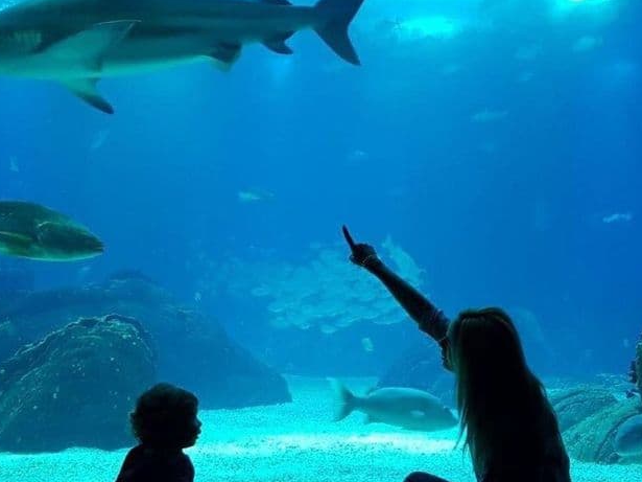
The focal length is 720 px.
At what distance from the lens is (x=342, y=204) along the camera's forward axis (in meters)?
47.8

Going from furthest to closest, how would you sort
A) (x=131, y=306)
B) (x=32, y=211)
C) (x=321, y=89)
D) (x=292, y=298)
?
(x=321, y=89)
(x=292, y=298)
(x=131, y=306)
(x=32, y=211)

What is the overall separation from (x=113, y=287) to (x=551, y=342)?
23348mm

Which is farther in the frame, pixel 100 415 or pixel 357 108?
pixel 357 108

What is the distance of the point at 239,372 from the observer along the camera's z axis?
1892 cm

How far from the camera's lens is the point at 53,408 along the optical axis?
10.3m

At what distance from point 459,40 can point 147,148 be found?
19361 mm

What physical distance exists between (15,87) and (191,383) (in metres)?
29.7

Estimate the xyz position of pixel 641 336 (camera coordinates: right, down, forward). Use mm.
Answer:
(3286, 973, 7275)

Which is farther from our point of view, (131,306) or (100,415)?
(131,306)

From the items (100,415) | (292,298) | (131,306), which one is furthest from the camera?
(292,298)

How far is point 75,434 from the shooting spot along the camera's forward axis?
401 inches

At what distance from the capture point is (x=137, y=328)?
40.3 ft

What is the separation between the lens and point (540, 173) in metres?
42.4

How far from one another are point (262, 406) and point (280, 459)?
29.5 feet

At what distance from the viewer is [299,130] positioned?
44770 mm

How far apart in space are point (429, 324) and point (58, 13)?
3.09 metres

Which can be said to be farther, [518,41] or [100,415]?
[518,41]

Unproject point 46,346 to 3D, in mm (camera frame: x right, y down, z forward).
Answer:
(-4503, 1729, 11862)

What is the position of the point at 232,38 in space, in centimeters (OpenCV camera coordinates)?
(-59, -136, 480)

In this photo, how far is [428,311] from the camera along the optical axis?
11.2 feet

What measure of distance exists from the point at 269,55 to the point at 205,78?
3.80 metres

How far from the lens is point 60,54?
4602 mm
